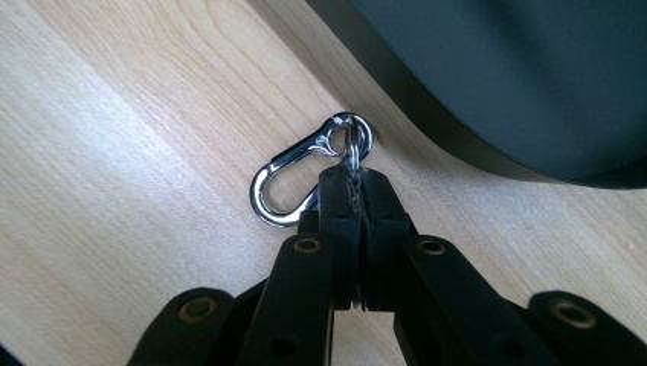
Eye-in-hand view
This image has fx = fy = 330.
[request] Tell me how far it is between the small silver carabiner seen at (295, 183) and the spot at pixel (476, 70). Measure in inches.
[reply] around 3.2 inches
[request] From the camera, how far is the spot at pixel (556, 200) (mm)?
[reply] around 127 millimetres
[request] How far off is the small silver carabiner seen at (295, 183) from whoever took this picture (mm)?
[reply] around 123 millimetres
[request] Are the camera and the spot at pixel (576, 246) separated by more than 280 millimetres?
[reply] nope
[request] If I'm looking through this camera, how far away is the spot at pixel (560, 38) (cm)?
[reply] around 12.5 centimetres
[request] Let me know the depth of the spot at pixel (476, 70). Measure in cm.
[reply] around 12.4 centimetres
